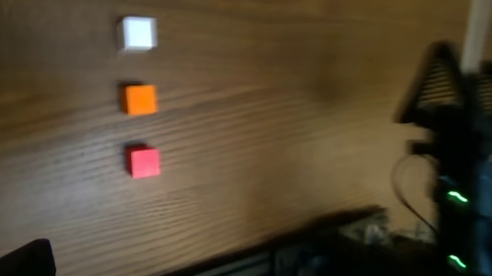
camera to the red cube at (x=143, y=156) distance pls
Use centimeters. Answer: 31.6
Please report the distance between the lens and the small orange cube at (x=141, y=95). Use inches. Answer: 12.1
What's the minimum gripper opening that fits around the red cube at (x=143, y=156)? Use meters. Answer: 0.031
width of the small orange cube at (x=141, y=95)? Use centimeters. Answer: 3.0
